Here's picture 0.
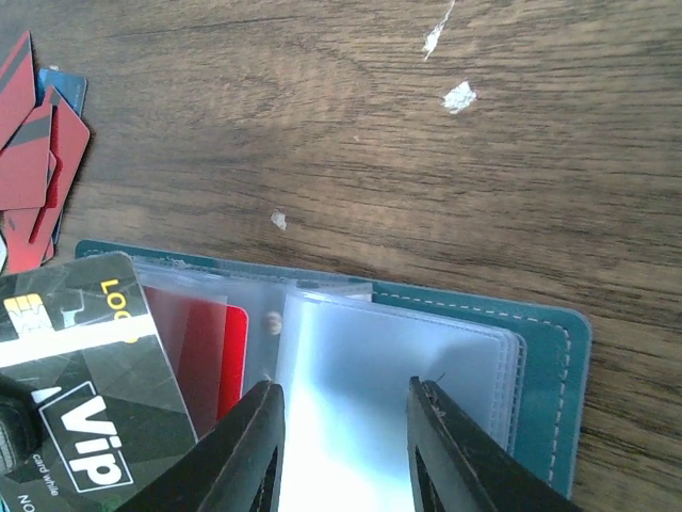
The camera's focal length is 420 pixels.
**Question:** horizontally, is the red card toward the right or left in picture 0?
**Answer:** left

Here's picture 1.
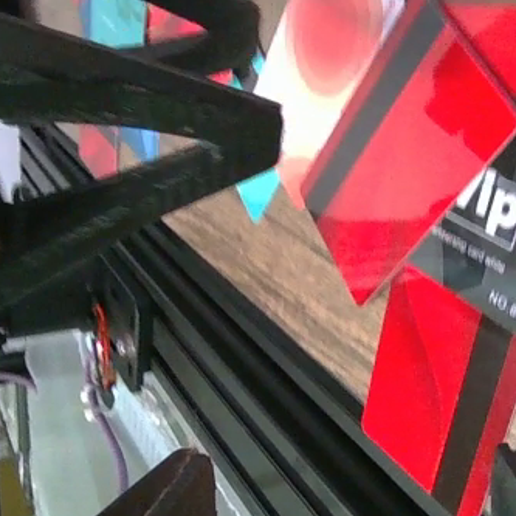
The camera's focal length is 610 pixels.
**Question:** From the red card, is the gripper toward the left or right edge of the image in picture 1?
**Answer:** left

